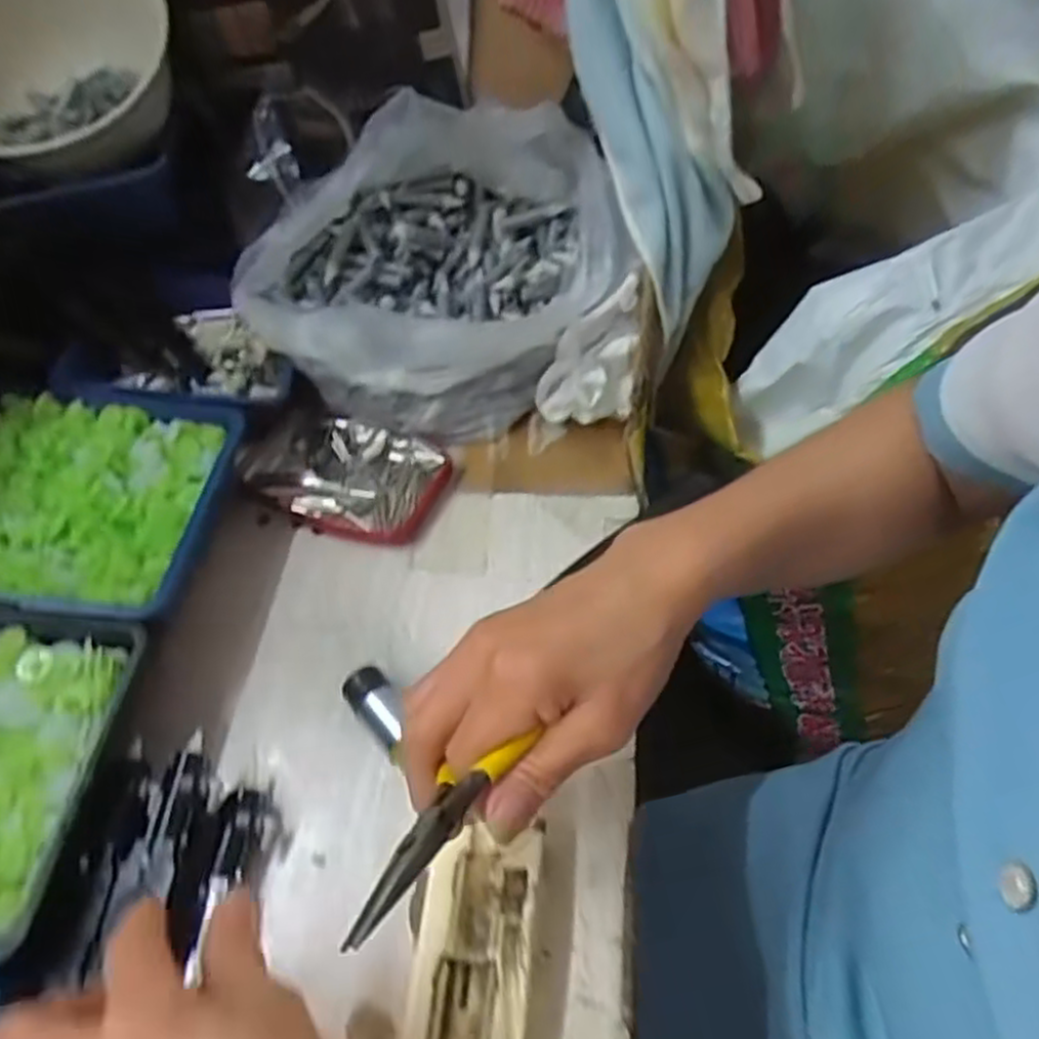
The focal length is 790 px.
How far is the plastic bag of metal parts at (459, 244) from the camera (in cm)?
50.5
